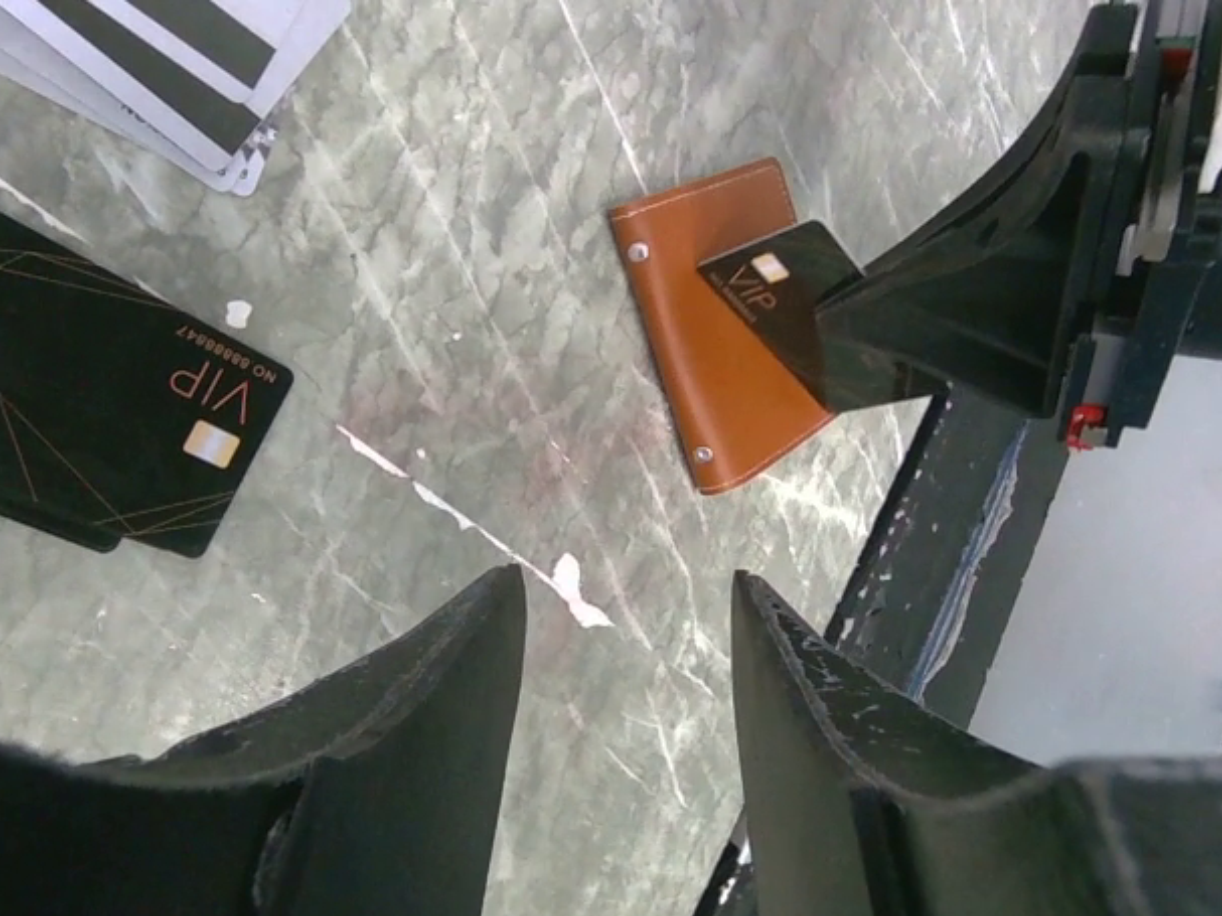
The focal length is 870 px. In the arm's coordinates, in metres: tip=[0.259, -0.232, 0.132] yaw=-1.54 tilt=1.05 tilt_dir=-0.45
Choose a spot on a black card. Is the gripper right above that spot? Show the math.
Black card: at (63, 397)
Spot straight below the gripper: (370, 545)
Offset right in the picture ≈ -0.073 m
Offset up in the picture ≈ 0.036 m
Picture right, in the arm's axes = (cos(yaw), sin(yaw)) = (cos(-1.54), sin(-1.54)) = (0.031, -1.000)
Picture up, in the arm's axes = (-sin(yaw), cos(yaw)) = (1.000, 0.031)
Move = offset right · picture right + offset up · picture up = -0.073 · (0.031, -1.000) + 0.036 · (1.000, 0.031) = (0.034, 0.074) m
Target = tip + move = (0.259, -0.232) + (0.034, 0.074) = (0.293, -0.158) m
Distance to move = √(0.034² + 0.074²) = 0.081 m
Lined up (within 0.02 m)? 0.081 ≥ 0.02, so no
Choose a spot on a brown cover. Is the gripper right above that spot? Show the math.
Brown cover: at (743, 411)
Spot straight below the gripper: (370, 545)
Offset right in the picture ≈ 0.132 m
Offset up in the picture ≈ 0.044 m
Picture right, in the arm's axes = (cos(yaw), sin(yaw)) = (cos(-1.54), sin(-1.54)) = (0.031, -1.000)
Picture up, in the arm's axes = (-sin(yaw), cos(yaw)) = (1.000, 0.031)
Move = offset right · picture right + offset up · picture up = 0.132 · (0.031, -1.000) + 0.044 · (1.000, 0.031) = (0.048, -0.131) m
Target = tip + move = (0.259, -0.232) + (0.048, -0.131) = (0.307, -0.363) m
Distance to move = √(0.048² + (-0.131)²) = 0.140 m
Lined up (within 0.02 m)? 0.140 ≥ 0.02, so no
